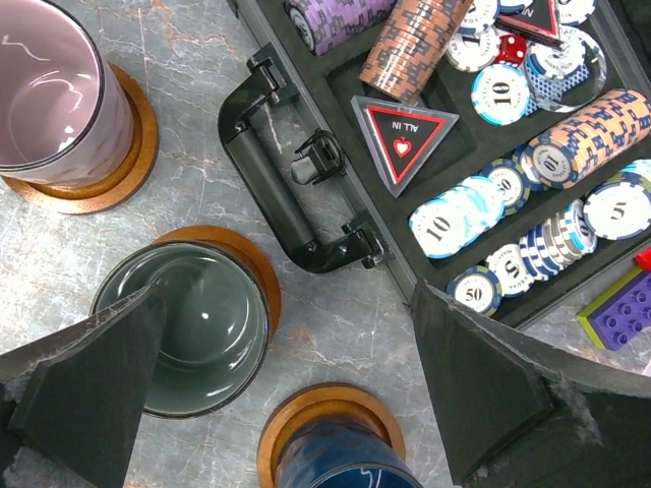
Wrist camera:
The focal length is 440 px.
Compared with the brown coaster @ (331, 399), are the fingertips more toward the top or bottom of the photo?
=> top
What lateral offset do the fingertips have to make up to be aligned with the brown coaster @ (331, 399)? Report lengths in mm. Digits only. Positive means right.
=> +30
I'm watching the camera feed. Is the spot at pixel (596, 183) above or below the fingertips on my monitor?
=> above
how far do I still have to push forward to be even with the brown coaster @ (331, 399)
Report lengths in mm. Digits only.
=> 33
